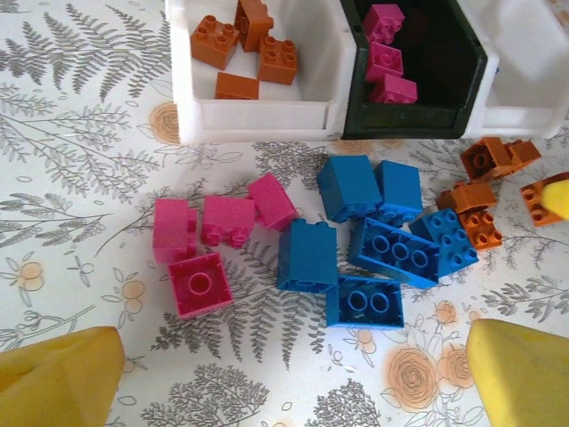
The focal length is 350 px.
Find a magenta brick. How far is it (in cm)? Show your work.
Location: (202, 291)
Opposite edges: (173, 292), (226, 278)
Span in pixels = √((226 - 173)² + (292 - 278)²) = 55 px
Real span ≈ 3.1 cm
Distance = focal length × real span / span in pixels = 350 × 3.1 / 55 = 19.7 cm
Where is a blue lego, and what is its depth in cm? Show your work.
Location: (348, 189)
Opposite edges: (321, 194), (374, 179)
Span in pixels = √((374 - 321)² + (194 - 179)²) = 55 px
Real span ≈ 4.1 cm
Distance = focal length × real span / span in pixels = 350 × 4.1 / 55 = 26.1 cm
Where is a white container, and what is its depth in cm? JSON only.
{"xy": [305, 110], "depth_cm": 25.0}
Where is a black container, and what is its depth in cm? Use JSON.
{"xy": [445, 58], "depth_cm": 30.3}
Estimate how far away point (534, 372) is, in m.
0.069
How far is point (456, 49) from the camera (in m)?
0.292
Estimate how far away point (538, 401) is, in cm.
6.8
